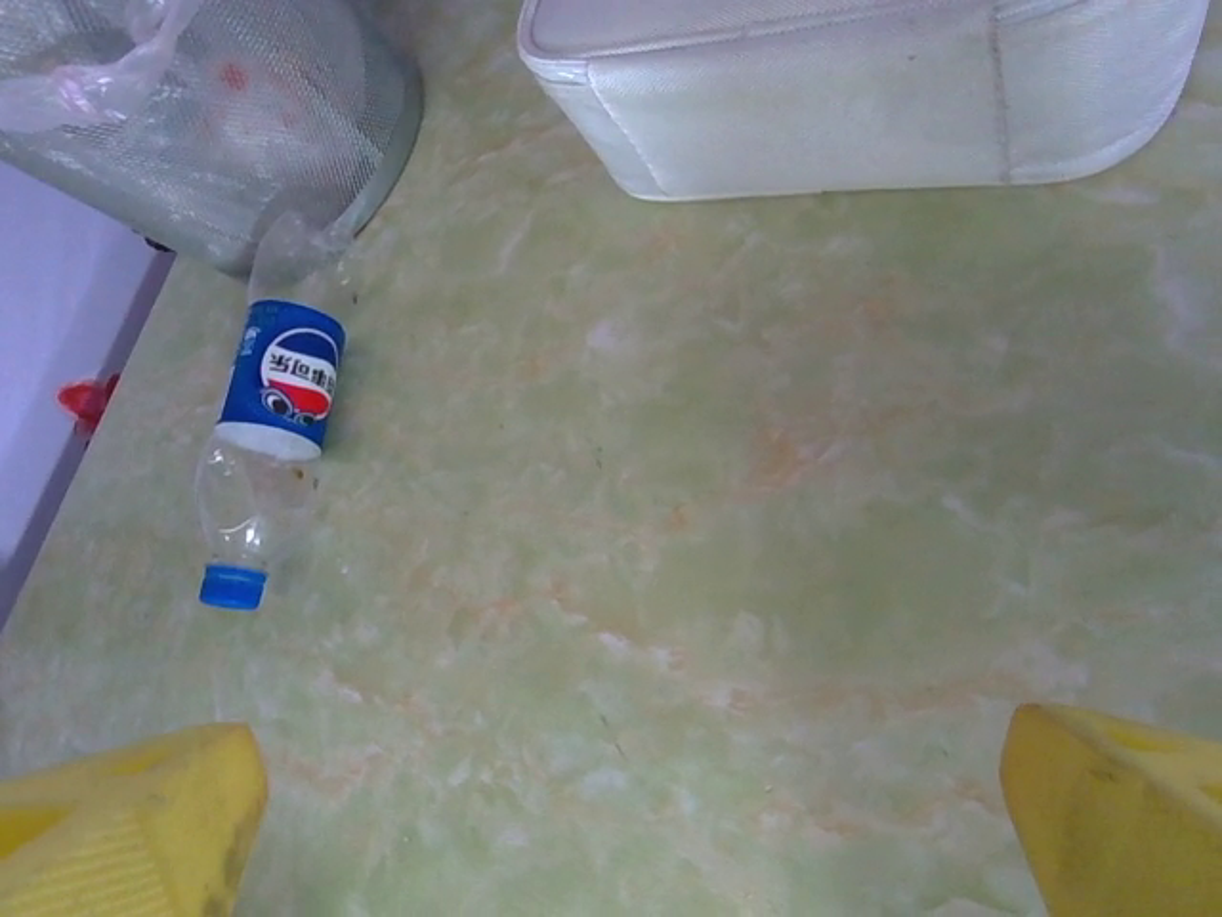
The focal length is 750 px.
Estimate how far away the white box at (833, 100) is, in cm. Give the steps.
Real size ≈ 23.8 cm
Edge pixels: (554, 100), (1175, 100)
Size in pixels = 1175 - 554 = 621 px
Distance from the camera = focal length × real size / size in pixels = 750 × 23.8 / 621 = 28.7 cm
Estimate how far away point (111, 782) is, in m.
0.07
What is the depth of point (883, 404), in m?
0.29
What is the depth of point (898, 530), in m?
0.27
